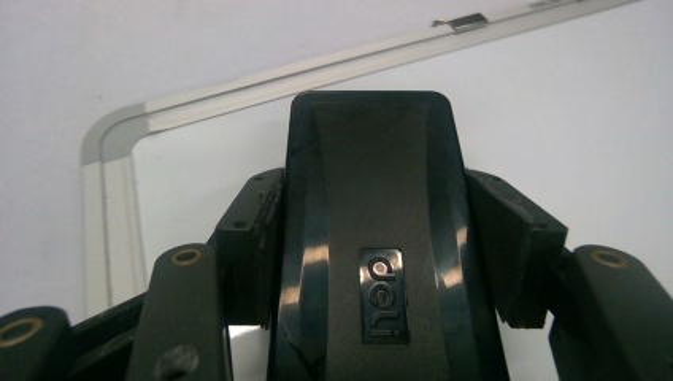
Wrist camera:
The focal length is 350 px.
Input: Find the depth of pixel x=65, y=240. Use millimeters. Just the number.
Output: 124
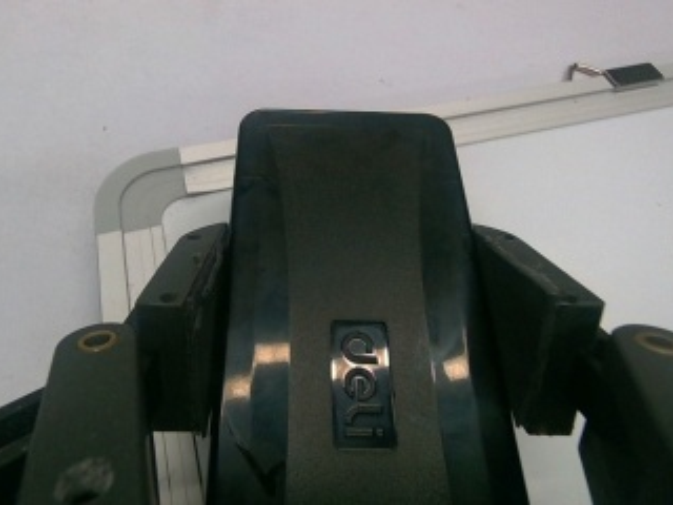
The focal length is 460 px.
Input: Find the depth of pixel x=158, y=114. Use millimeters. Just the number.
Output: 153
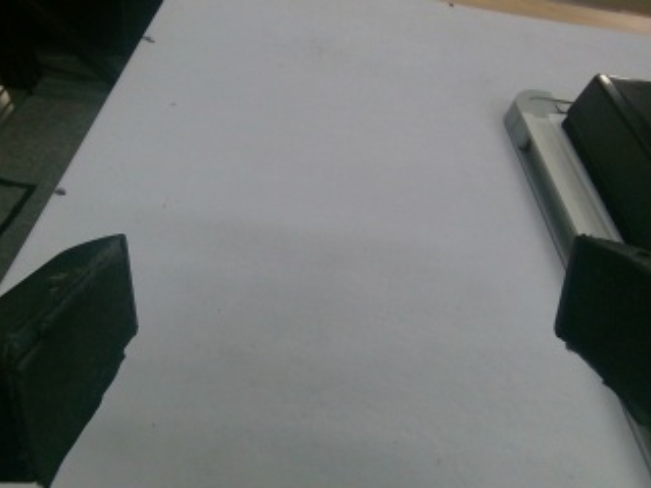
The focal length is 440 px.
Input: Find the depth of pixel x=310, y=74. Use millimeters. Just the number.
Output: 251
